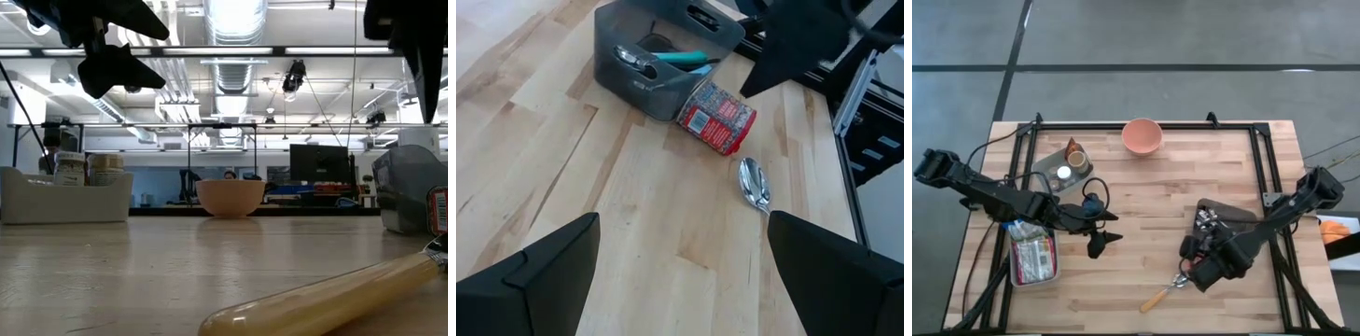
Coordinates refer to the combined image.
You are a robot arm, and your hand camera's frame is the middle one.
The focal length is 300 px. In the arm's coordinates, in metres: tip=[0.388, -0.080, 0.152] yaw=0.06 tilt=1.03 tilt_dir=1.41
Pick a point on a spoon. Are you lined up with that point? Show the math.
Spoon: pixel (754, 185)
Going straight down, the gripper lands at: (599, 315)
Gap right in the image ≈ 0.166 m
Gap up in the image ≈ 0.151 m
Image right, in the arm's axes = (cos(yaw), sin(yaw)) = (cos(0.06), sin(0.06)) = (0.998, 0.060)
Image up, in the arm's axes = (-sin(yaw), cos(yaw)) = (-0.060, 0.998)
Move = gap right × image right + gap up × image up = 0.166 × (0.998, 0.060) + 0.151 × (-0.060, 0.998) = (0.157, 0.161) m
Target = tip + move = (0.388, -0.080) + (0.157, 0.161) = (0.545, 0.081) m
Length of the move = √(0.157² + 0.161²) = 0.225 m
Lined up (within 0.02 m)? 0.225 ≥ 0.02, so no
